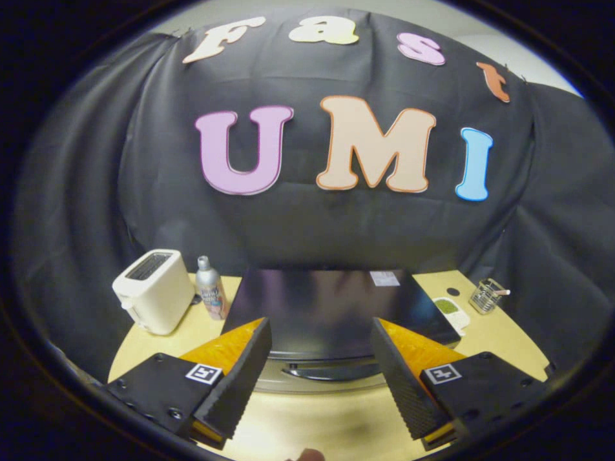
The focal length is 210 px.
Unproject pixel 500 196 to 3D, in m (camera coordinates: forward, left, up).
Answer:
(0.563, -0.753, 0.169)

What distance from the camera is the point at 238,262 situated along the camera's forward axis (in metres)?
0.687

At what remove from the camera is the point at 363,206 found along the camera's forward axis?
1.971 ft

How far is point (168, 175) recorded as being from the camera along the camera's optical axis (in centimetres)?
58.0

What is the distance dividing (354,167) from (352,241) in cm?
25.7

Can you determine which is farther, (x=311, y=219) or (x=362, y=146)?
(x=311, y=219)

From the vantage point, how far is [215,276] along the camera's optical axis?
42.5 cm

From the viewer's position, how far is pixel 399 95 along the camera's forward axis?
1.520 feet

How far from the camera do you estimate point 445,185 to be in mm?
564

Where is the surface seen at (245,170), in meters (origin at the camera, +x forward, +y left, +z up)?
(0.575, 0.181, 0.200)

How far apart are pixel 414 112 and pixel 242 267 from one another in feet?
2.613

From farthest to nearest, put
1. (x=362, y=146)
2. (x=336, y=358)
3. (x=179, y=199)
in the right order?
(x=179, y=199) > (x=362, y=146) > (x=336, y=358)

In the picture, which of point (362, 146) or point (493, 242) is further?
point (493, 242)

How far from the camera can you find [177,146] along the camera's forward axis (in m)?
0.546

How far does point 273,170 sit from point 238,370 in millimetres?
568

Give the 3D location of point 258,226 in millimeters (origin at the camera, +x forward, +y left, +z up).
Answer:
(637, 152, 13)

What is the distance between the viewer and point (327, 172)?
0.561 meters

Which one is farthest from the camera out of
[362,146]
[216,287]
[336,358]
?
[362,146]

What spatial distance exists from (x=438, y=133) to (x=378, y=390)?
2.573ft

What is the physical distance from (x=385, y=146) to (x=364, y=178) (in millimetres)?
127

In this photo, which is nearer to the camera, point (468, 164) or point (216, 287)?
point (216, 287)

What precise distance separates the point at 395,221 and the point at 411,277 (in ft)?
1.000

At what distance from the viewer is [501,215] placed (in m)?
0.615
